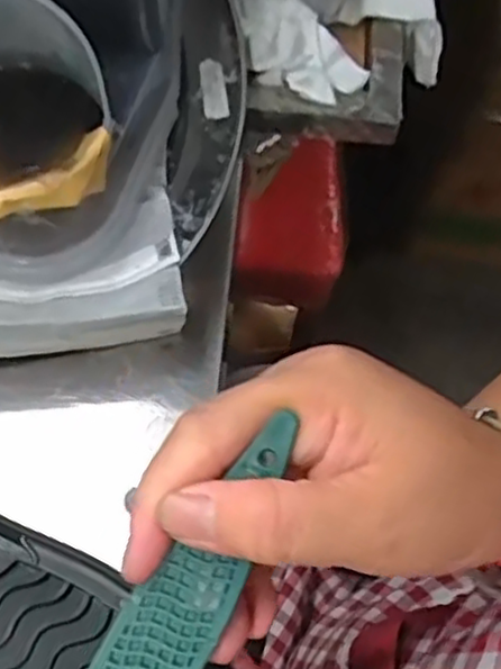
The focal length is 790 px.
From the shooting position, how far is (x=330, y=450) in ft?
0.682

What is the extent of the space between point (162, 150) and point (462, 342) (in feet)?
3.303

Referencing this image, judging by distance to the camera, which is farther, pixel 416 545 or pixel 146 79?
pixel 146 79

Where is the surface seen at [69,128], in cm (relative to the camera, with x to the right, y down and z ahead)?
(-9.2, -10.0, 42.6)

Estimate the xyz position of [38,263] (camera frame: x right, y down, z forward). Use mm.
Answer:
(-109, -34, 418)

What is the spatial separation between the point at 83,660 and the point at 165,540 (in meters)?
0.076

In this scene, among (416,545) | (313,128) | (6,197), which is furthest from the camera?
(313,128)

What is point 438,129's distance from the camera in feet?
3.813

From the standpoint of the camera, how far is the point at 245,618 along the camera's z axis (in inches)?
8.49

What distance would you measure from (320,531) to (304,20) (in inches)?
16.20

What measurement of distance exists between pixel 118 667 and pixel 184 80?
365 millimetres

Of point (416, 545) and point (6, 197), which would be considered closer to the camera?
point (416, 545)

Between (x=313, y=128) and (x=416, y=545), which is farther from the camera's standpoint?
(x=313, y=128)

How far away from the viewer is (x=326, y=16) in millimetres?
536

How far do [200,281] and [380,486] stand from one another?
423 millimetres

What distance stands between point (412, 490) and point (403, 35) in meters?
0.429

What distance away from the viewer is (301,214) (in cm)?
75.9

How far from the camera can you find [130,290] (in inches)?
16.08

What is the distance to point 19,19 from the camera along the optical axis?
394mm

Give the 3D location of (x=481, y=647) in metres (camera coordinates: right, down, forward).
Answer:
(0.086, 0.116, 0.278)

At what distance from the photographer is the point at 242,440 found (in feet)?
0.671

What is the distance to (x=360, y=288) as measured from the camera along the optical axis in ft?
4.474

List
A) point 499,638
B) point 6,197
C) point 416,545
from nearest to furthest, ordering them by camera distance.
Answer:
point 416,545
point 499,638
point 6,197
